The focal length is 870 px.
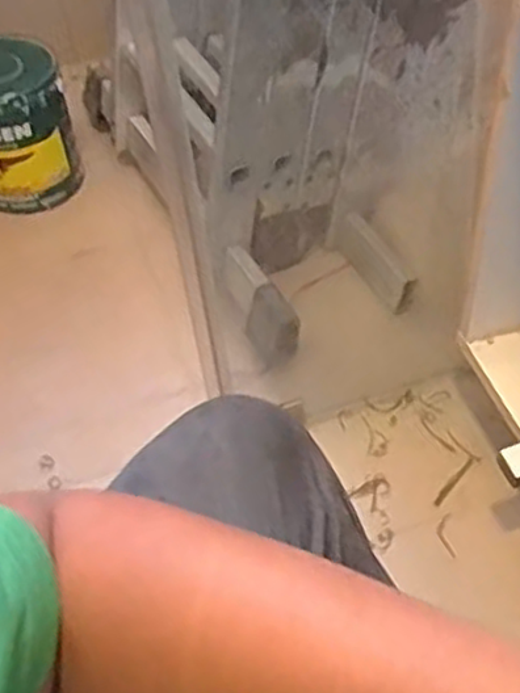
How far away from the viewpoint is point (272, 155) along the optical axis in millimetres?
1147

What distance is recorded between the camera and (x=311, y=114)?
111.9 cm

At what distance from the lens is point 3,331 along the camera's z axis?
52.01 inches

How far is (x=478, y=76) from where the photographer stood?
74.7 cm

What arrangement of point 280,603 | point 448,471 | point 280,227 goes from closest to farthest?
point 280,603 → point 448,471 → point 280,227

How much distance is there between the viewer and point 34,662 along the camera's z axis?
0.322 m

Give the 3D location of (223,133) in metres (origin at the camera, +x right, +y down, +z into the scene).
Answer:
(-0.042, -0.266, 1.090)

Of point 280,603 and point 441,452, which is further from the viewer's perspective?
point 441,452

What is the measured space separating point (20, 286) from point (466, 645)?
46.37 inches

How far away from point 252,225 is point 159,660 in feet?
3.063

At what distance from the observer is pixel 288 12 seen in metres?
0.998

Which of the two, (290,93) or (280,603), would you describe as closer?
(280,603)

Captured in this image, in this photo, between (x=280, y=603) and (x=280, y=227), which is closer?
(x=280, y=603)

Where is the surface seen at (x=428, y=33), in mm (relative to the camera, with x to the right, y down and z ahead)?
(143, -264, 719)

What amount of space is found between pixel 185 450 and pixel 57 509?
25.2 cm

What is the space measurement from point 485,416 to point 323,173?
1.322 ft

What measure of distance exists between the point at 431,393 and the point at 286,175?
35.4 centimetres

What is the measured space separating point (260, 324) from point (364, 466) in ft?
0.765

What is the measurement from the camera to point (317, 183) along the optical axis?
3.966ft

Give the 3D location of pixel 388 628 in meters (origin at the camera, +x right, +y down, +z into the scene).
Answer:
(0.044, 0.097, 0.296)

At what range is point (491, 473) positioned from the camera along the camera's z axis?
3.354 ft

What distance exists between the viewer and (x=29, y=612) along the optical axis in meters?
0.326

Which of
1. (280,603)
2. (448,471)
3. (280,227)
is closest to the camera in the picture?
(280,603)
